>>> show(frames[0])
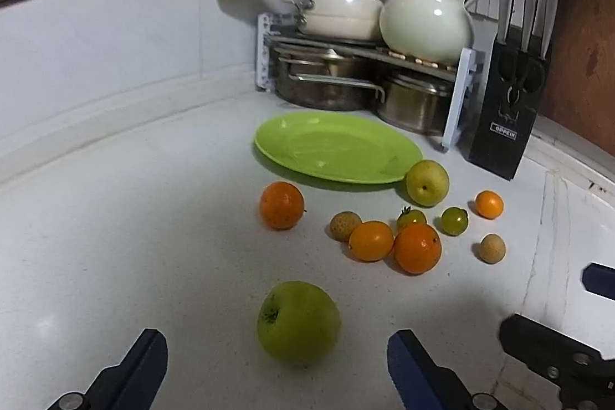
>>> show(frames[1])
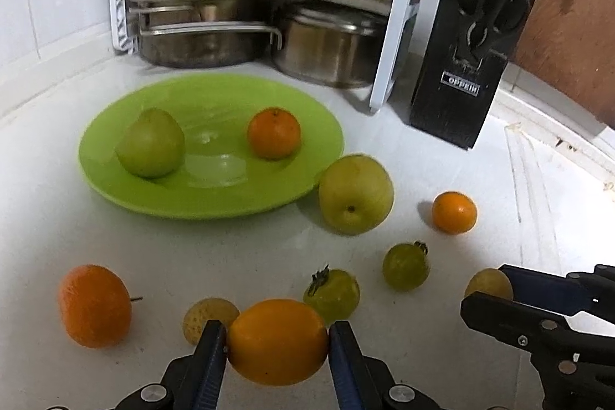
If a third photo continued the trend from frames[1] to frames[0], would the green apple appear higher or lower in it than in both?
Lower.

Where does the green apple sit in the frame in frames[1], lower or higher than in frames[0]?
Higher.

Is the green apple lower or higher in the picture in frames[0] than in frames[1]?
Lower.

